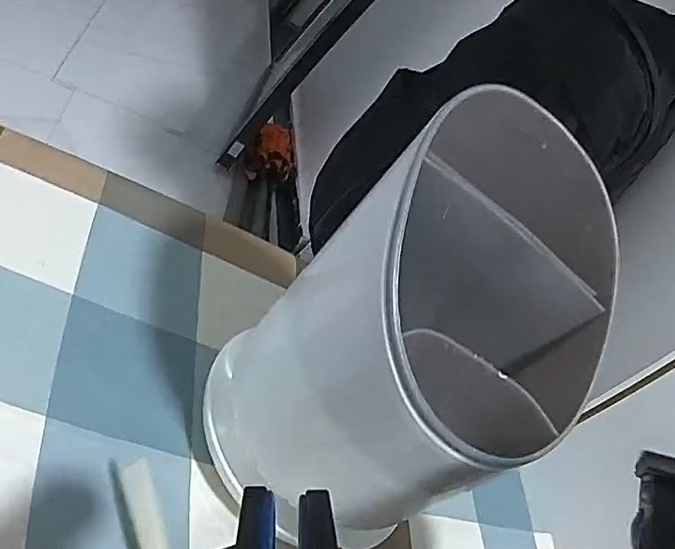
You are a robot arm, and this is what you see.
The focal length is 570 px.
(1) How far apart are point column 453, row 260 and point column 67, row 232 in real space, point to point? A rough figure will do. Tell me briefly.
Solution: Estimated: 17 cm.
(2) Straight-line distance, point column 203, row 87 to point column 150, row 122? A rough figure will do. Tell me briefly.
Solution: About 27 cm.
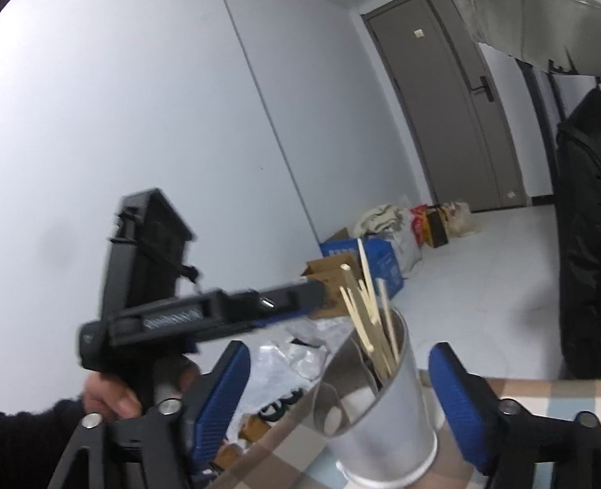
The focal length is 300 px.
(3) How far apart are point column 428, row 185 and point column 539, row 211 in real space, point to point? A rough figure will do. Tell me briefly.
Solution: Estimated: 95 cm.
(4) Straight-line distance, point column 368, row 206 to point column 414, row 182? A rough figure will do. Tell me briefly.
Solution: About 76 cm.
